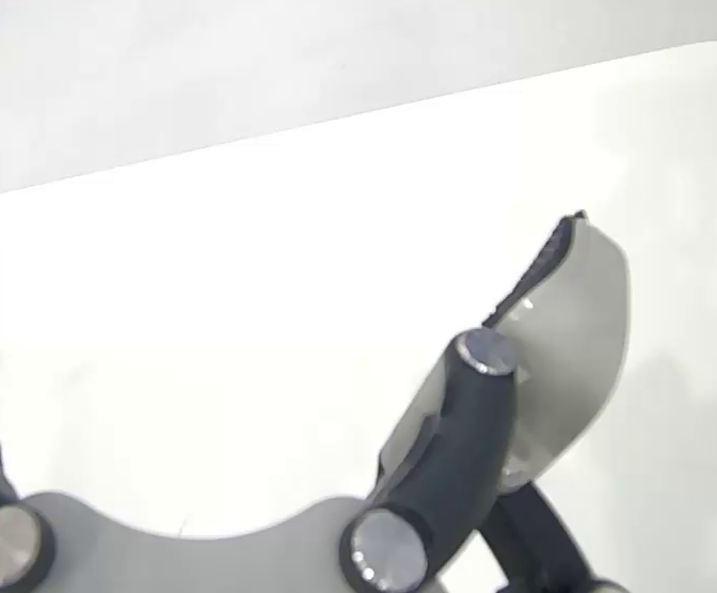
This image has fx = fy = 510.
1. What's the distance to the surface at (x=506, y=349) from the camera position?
8.5 cm
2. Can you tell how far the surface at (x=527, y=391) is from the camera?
8.8 cm
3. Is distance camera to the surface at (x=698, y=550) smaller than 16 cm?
no
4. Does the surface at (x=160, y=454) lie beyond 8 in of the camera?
yes
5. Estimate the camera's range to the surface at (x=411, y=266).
33.7 cm
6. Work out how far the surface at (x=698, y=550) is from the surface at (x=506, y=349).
25.1 cm
